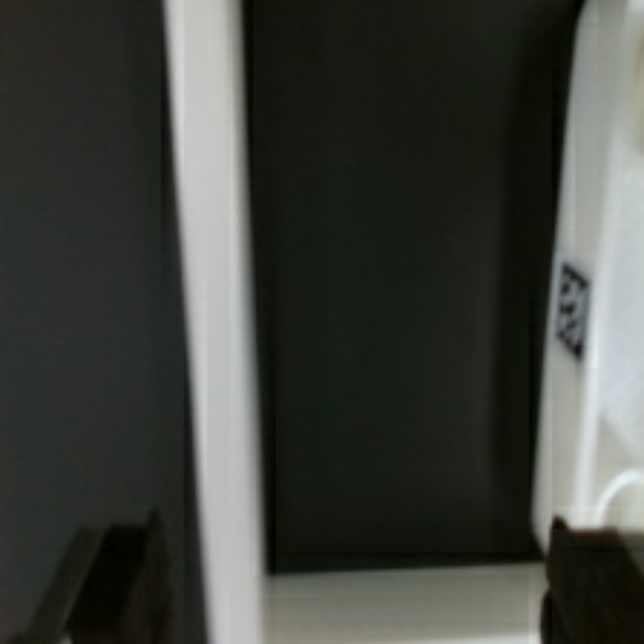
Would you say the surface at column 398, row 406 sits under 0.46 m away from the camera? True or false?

True

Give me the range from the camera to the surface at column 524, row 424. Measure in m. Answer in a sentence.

The z-distance from the camera to the surface at column 524, row 424 is 0.222 m.

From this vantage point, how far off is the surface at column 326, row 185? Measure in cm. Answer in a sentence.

The distance from the camera to the surface at column 326, row 185 is 20.2 cm.

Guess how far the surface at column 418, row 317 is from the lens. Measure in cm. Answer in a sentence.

From the viewpoint of this photo, the surface at column 418, row 317 is 21.2 cm away.

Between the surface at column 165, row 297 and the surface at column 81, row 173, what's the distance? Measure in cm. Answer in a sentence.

The straight-line distance between the surface at column 165, row 297 and the surface at column 81, row 173 is 4.5 cm.

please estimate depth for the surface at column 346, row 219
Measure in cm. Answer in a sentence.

The camera is separated from the surface at column 346, row 219 by 20.4 cm.

